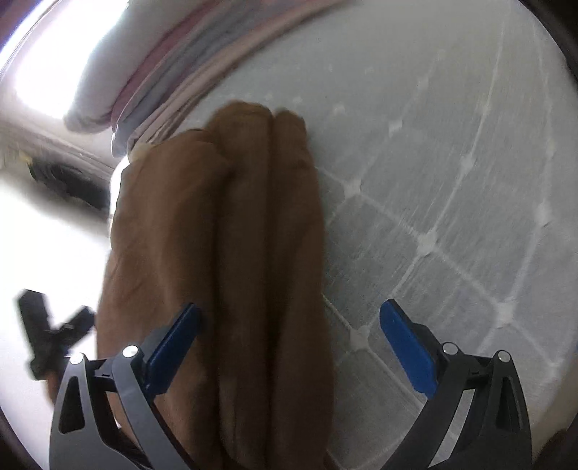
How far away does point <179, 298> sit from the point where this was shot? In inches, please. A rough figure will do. about 4 in
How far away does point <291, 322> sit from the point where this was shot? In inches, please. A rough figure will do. about 5 in
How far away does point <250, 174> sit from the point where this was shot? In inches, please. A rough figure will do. about 5 in
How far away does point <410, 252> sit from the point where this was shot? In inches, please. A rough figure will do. about 4 in
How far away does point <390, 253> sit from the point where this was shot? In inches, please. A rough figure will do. about 5 in
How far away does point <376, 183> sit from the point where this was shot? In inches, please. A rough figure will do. about 5 in
